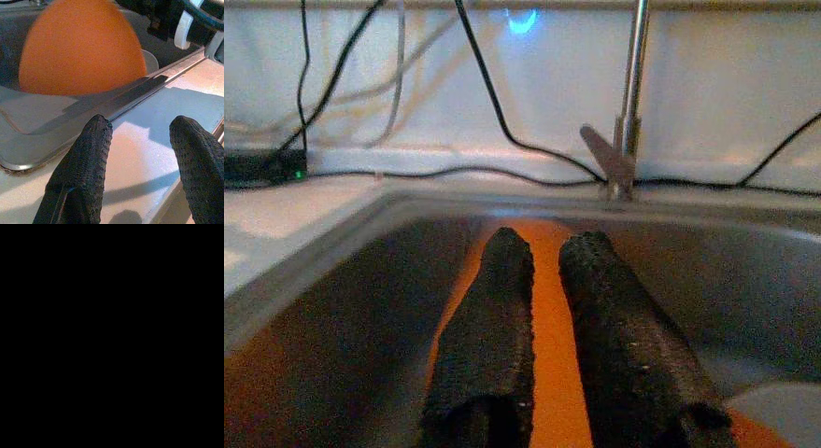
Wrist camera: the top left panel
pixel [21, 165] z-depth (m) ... 0.125
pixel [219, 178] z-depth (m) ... 0.058
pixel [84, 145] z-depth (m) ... 0.075
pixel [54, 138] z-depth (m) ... 0.146
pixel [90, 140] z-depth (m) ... 0.078
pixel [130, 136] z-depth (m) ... 0.161
